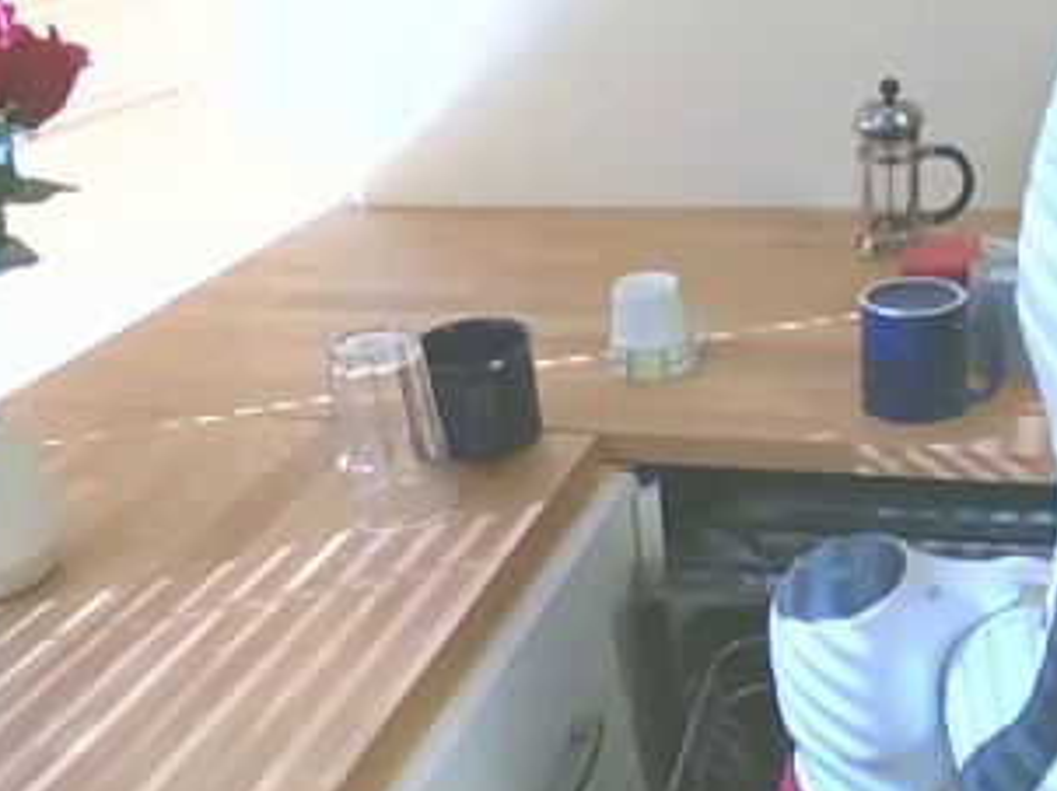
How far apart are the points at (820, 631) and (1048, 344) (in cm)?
19.1
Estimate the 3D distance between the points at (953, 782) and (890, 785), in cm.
8.8
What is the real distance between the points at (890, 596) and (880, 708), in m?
0.059
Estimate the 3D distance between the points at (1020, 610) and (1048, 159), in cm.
24.2
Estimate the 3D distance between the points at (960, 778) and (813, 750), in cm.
10.9
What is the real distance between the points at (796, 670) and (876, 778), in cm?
7.5
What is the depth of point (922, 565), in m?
0.703
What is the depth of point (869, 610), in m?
0.677
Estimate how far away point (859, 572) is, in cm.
69.8
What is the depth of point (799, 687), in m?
0.702
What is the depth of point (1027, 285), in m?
0.599
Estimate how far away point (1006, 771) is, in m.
0.610
